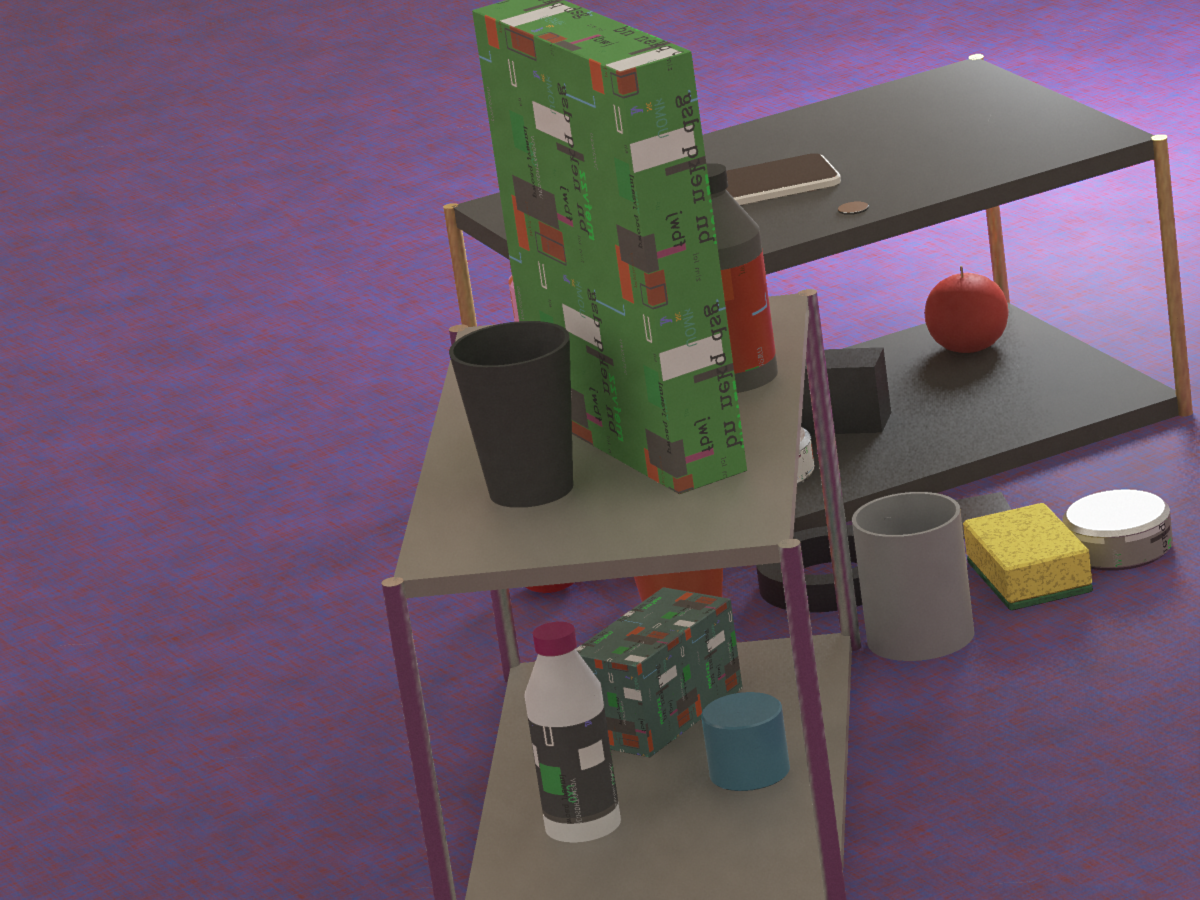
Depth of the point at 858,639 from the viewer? 3.58 m
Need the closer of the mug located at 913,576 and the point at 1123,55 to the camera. the mug located at 913,576
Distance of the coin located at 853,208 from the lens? 3.76 m
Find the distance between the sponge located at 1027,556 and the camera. 3.61 m
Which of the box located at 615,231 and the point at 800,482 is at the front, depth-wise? the box located at 615,231
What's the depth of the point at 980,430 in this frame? 3.90 m
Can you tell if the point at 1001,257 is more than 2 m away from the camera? yes
